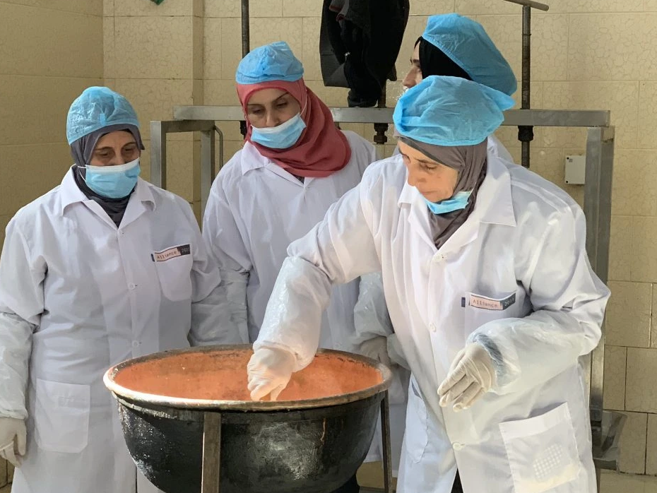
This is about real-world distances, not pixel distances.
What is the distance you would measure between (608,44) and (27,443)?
2257 millimetres

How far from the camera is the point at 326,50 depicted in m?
2.90

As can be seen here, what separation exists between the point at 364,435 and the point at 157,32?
2375 mm

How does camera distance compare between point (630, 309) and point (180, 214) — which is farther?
point (630, 309)

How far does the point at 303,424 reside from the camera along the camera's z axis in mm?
1481

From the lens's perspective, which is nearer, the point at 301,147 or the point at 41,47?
the point at 301,147

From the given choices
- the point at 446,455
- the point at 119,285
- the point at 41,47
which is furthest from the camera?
the point at 41,47

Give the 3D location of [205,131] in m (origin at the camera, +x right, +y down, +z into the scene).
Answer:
(-0.39, -0.36, 3.09)

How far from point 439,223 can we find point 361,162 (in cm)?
84

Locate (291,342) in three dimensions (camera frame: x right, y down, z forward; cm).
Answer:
(-7, 17, 175)

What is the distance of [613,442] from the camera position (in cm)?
280

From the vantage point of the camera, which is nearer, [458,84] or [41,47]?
[458,84]

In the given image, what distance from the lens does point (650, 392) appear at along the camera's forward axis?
3.43 meters

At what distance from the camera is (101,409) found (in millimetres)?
2174

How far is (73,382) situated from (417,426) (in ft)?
2.57

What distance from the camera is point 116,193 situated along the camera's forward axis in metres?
2.19

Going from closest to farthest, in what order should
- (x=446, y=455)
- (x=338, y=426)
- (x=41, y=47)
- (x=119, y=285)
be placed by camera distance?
1. (x=338, y=426)
2. (x=446, y=455)
3. (x=119, y=285)
4. (x=41, y=47)

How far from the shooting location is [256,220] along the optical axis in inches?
97.0

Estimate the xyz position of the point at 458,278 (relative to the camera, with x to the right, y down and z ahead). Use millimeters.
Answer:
(229, 57, 1737)

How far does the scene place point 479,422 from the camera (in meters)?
1.76

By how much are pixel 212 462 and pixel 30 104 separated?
2.23 meters

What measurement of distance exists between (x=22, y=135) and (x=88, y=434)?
1485 mm

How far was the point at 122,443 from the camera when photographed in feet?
7.19
